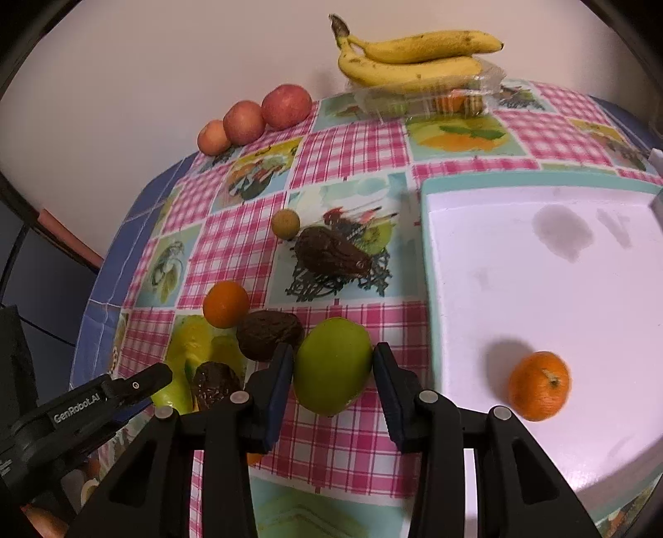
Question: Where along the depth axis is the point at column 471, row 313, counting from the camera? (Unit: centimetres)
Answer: 13.3 centimetres

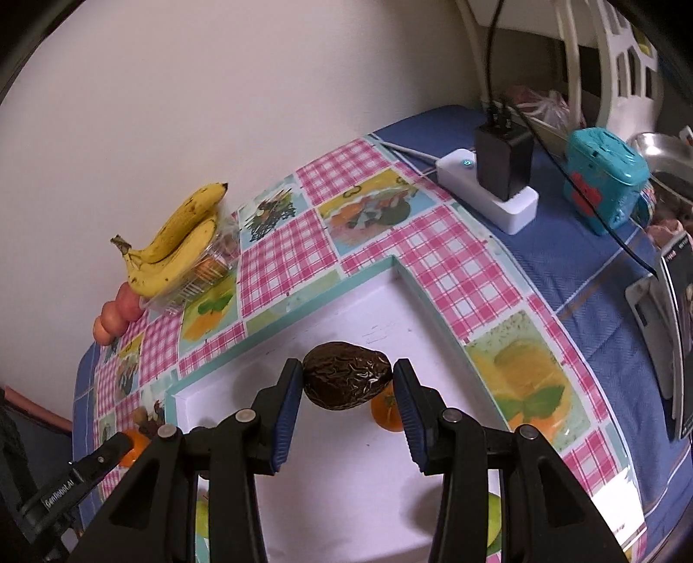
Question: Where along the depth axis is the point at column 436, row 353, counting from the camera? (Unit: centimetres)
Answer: 18.6 centimetres

